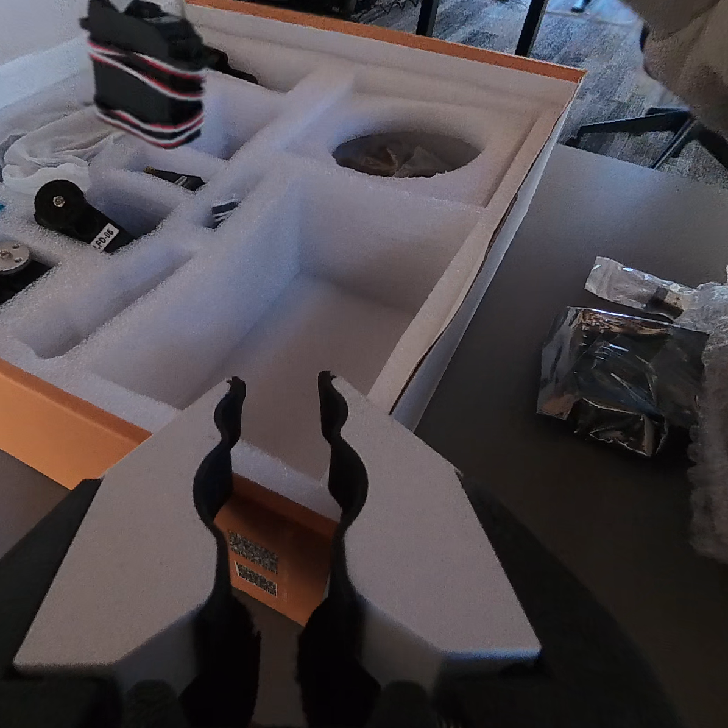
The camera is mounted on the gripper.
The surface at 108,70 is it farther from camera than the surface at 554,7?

No.

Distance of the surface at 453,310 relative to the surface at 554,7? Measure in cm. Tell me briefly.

Just about 409.1 cm.

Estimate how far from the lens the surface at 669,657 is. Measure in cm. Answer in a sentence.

That's 19.0 cm.

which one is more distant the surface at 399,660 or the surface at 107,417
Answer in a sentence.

The surface at 107,417 is more distant.

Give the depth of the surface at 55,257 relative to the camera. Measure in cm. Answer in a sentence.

It's about 19.6 cm away.

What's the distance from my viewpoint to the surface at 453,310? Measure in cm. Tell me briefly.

Close to 18.3 cm.

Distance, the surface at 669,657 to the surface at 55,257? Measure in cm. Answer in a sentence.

My estimate is 28.8 cm.

